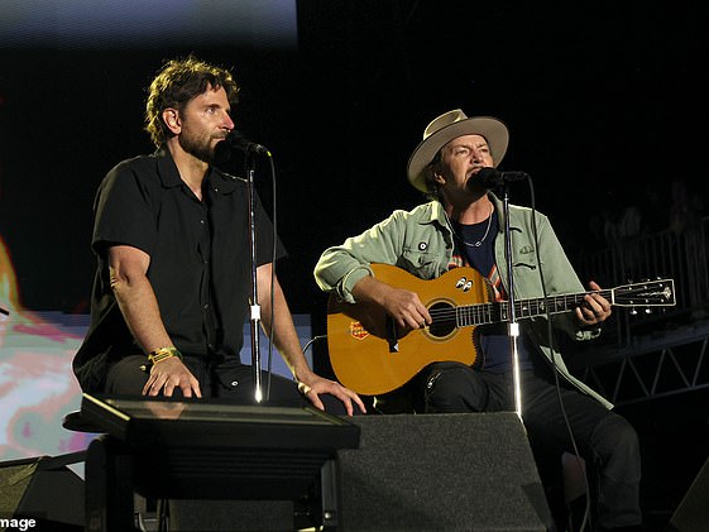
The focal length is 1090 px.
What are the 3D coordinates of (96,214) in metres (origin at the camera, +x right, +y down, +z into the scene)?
(-0.88, -0.18, 3.72)

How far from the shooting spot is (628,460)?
375 cm

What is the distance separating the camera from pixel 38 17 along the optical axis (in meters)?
6.39

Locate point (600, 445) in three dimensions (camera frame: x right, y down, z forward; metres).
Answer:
(0.86, 0.62, 3.80)

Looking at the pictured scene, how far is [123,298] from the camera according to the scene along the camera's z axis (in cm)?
348

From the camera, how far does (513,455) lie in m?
2.86

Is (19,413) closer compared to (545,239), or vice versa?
(545,239)

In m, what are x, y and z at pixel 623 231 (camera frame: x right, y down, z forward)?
(1.46, -0.18, 5.92)

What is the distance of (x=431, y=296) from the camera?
4.52 metres

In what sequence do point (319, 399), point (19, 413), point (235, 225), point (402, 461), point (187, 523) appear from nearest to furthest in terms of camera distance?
point (187, 523), point (402, 461), point (319, 399), point (235, 225), point (19, 413)

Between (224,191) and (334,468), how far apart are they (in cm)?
200

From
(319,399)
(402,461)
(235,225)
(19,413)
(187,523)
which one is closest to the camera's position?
(187,523)

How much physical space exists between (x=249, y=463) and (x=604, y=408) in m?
2.18

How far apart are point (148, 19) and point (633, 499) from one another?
13.8ft

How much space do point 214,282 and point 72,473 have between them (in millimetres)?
997

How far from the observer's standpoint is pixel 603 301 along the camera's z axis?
4139mm

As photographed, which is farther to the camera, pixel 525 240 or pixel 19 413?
pixel 19 413

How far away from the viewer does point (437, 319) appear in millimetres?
4451

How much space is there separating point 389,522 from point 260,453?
73cm

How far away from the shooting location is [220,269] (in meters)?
3.86

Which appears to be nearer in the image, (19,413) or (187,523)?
(187,523)

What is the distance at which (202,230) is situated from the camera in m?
3.86

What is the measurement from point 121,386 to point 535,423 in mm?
1582
